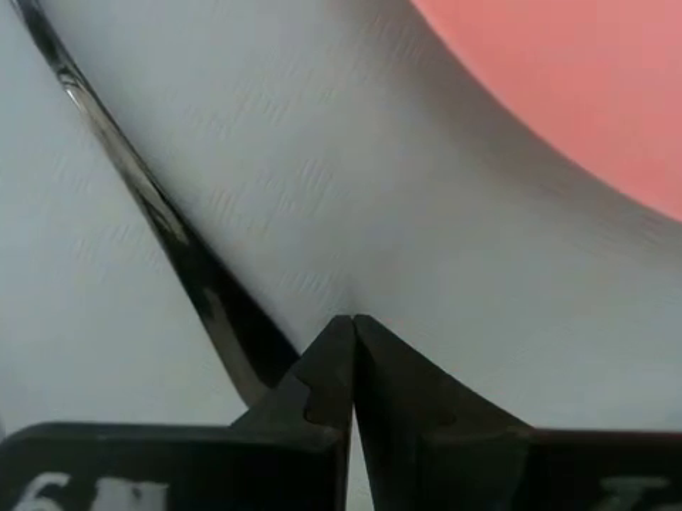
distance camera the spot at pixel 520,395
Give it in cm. 11.9
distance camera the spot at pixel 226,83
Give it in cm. 10.2
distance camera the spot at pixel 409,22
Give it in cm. 10.1
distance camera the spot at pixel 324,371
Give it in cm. 7.6
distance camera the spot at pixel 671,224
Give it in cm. 11.1
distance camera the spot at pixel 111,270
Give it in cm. 10.9
